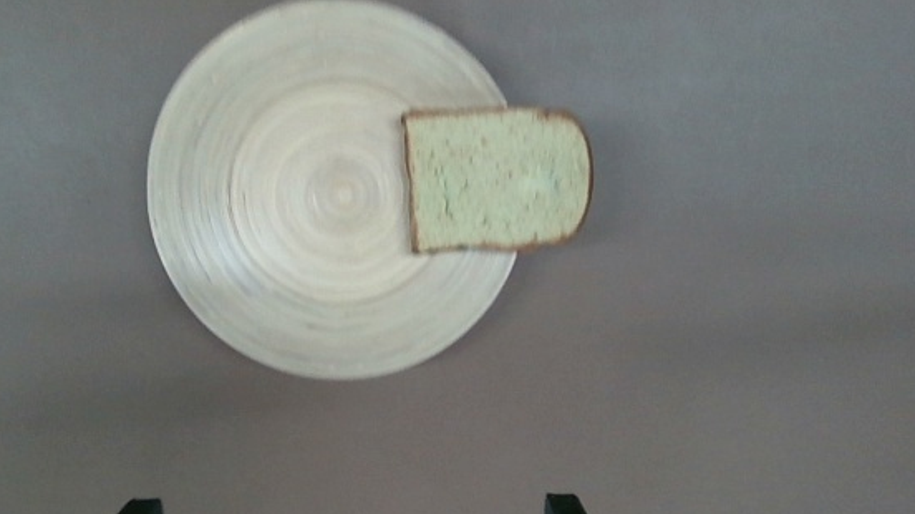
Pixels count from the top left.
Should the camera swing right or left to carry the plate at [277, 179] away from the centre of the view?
right
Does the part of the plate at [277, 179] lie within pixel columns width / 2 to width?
no
